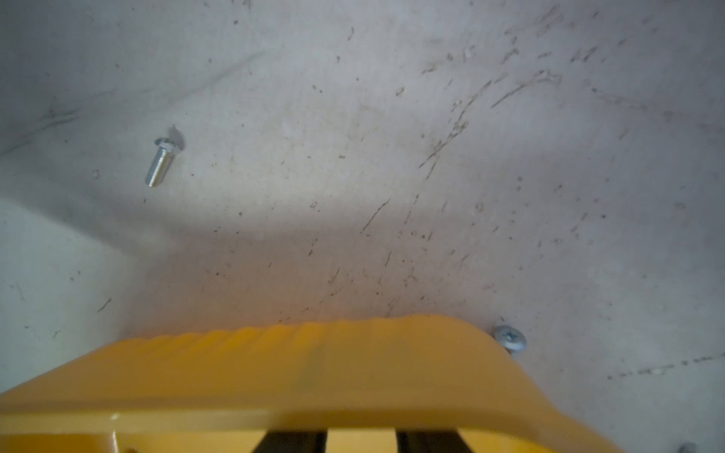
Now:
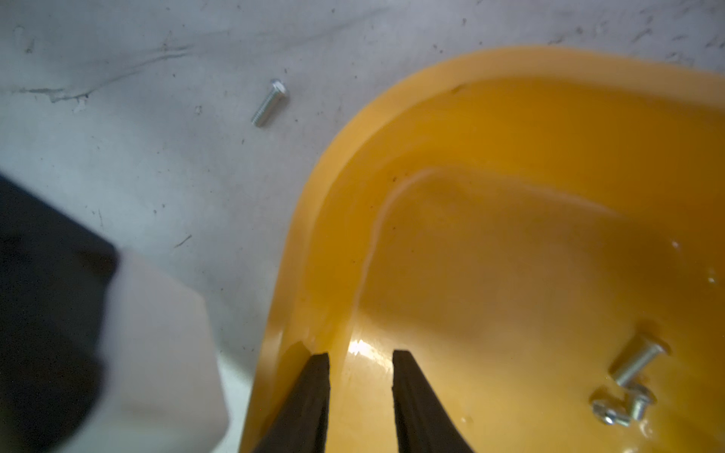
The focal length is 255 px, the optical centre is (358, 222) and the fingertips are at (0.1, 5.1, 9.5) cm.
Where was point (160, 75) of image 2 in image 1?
[52, 142]
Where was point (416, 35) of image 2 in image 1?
[294, 77]
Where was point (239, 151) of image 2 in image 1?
[142, 210]
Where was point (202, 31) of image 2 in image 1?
[86, 94]
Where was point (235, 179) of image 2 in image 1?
[143, 238]
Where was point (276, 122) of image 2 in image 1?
[173, 179]
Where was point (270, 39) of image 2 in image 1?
[154, 96]
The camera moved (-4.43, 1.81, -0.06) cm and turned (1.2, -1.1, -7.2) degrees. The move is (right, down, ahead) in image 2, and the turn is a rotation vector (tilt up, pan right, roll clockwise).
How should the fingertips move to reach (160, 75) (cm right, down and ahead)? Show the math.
Match in image 1: (52, 142)
Lens distortion: small
With the camera's turn undone = (52, 142) rotated by (-1.2, 1.1, 7.2) degrees = (78, 113)
Shift in x = 78 - 160 = -82 px
Pixels from centre = 78 - 358 = -280 px
Depth = (focal length * move right - pixels from centre * move ahead) / shift = (255 * (-4.43) - (-280) * (-0.06)) / (-82) = (-1129.65 - 16.8) / (-82) = -1146.45 / (-82) = 14.0 cm
Right of the camera ~ -10.9 cm
Down from the camera ~ -7.6 cm
From the fingertips = (right, down, depth) - fingertips = (-10.9, -7.6, 14.0) - (0.1, 5.1, 9.5) = (-11.0, -12.7, 4.5) cm
Between the fingers? no
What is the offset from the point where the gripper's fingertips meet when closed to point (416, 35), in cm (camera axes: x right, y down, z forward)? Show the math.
Match in image 1: (294, 77)
Lens distortion: small
With the camera's turn undone = (294, 77) rotated by (-1.2, 1.1, 7.2) degrees = (318, 78)
Shift in x = 318 - 416 = -98 px
Pixels from centre = 318 - 358 = -40 px
Depth = (focal length * move right - pixels from centre * move ahead) / shift = (255 * (-4.43) - (-40) * (-0.06)) / (-98) = (-1129.65 - 2.4) / (-98) = -1132.05 / (-98) = 11.6 cm
Right of the camera ~ 2.6 cm
Down from the camera ~ -8.0 cm
From the fingertips = (right, down, depth) - fingertips = (2.6, -8.0, 11.6) - (0.1, 5.1, 9.5) = (2.5, -13.1, 2.1) cm
Between the fingers? no
